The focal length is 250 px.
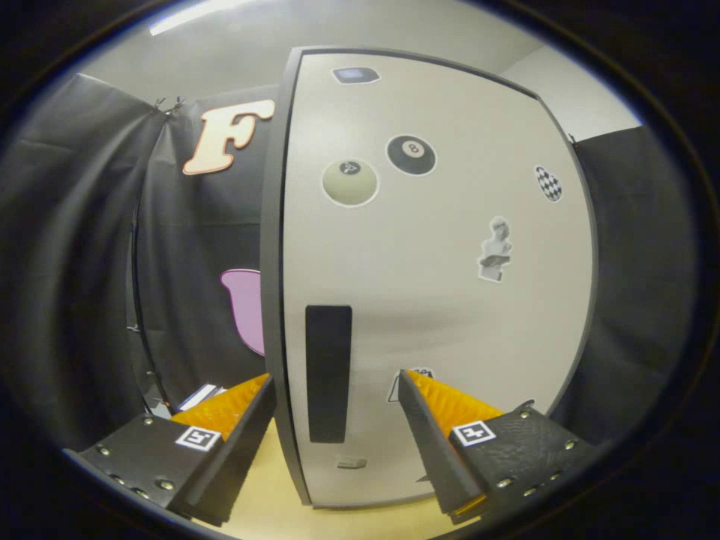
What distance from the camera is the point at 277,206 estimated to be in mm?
174

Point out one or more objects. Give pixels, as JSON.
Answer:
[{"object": "pale wooden tabletop", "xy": [274, 510]}]

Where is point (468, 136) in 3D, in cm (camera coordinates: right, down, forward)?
(10.7, -14.8, 18.7)

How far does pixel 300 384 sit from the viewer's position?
177 mm

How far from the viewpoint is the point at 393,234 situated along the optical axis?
183mm

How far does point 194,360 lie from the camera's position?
59.1 cm

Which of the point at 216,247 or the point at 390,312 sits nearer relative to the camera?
the point at 390,312

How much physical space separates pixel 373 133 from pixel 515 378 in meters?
0.307

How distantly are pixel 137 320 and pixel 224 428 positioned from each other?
32.21 inches

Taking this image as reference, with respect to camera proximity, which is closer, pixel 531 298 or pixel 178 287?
pixel 531 298

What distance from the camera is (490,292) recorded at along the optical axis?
19.0 cm

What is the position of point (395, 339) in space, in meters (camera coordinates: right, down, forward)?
(0.029, 0.062, 0.184)

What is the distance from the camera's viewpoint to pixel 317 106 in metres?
0.176

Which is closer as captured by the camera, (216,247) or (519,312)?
(519,312)

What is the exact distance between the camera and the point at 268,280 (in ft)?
0.573

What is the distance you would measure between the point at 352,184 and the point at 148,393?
1045mm

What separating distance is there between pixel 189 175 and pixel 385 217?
28.55 inches

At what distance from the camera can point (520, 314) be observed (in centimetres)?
19.5
